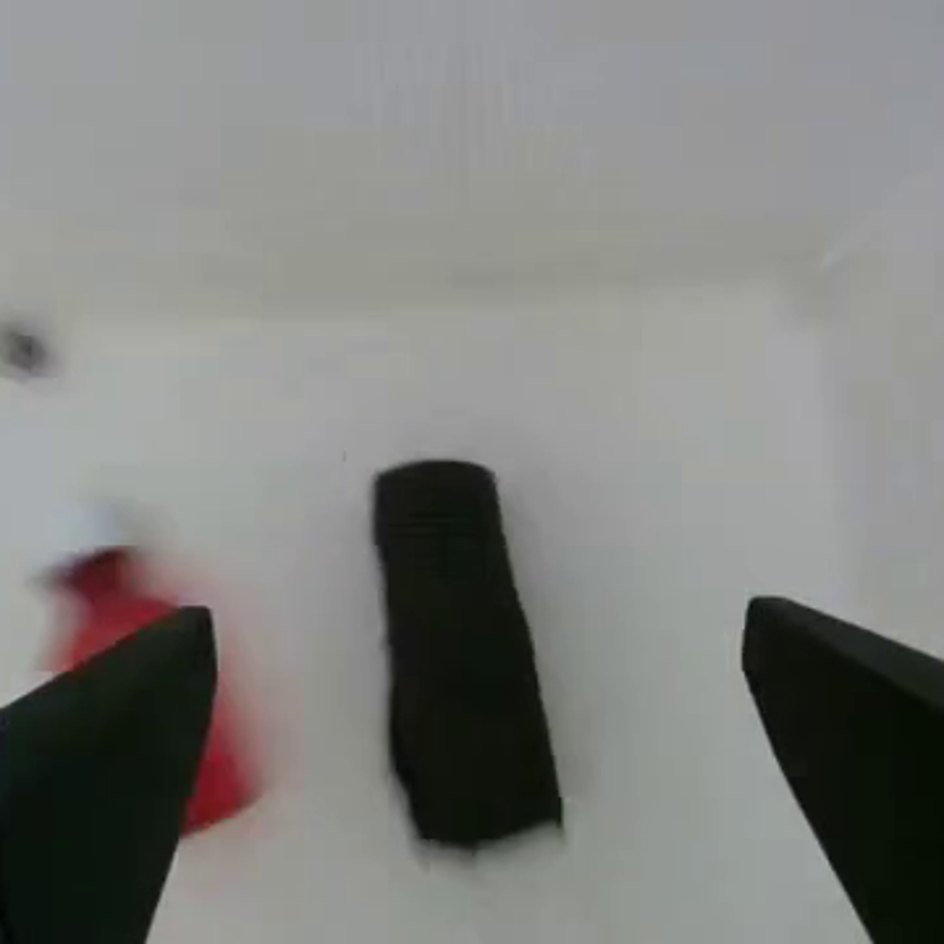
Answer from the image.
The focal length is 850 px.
In the direction the gripper is pointing, how far off is the black block at [465, 690]?
a) 58 mm
b) 101 mm
b

How far sideways must you move the gripper to be aligned with the red tube at [108, 614]?
a) right by 105 mm
b) left by 105 mm
b

Estimate depth: the red tube at [108, 614].
a) 280 mm
b) 527 mm
a

To center the gripper's aim on the black block at [465, 690], which vertical direction in the camera picture?
a) down
b) up
a

